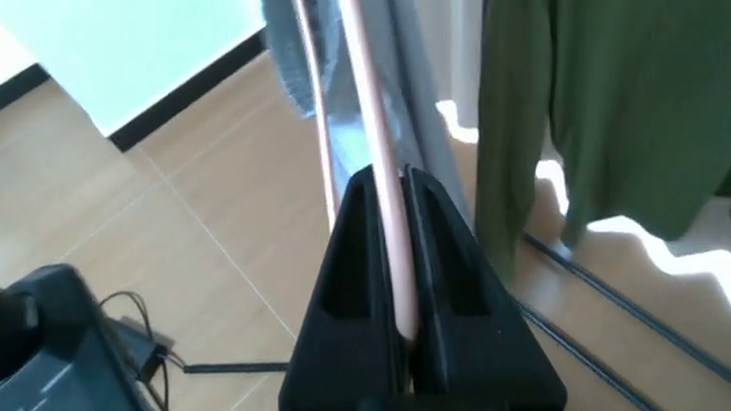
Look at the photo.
closer: the point at (x=121, y=141) or the point at (x=41, y=353):
the point at (x=41, y=353)
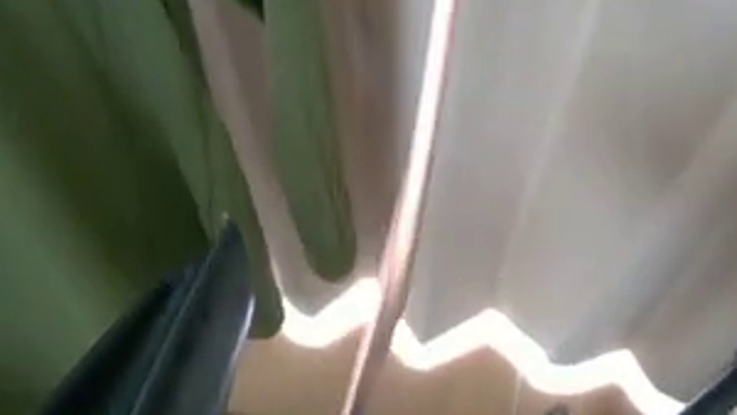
closer: the point at (x=259, y=362) or the point at (x=357, y=6):
the point at (x=357, y=6)
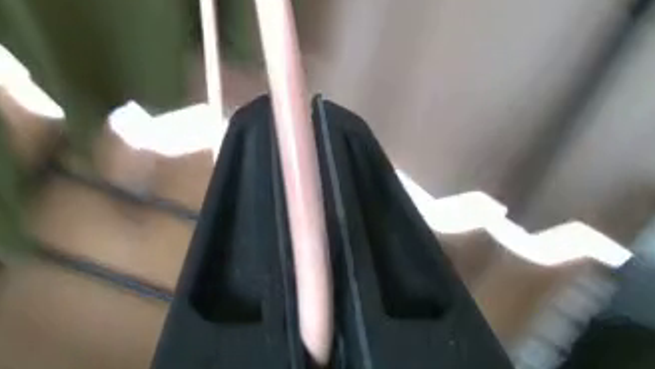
closer: the point at (x=504, y=226) or the point at (x=630, y=90):
the point at (x=630, y=90)
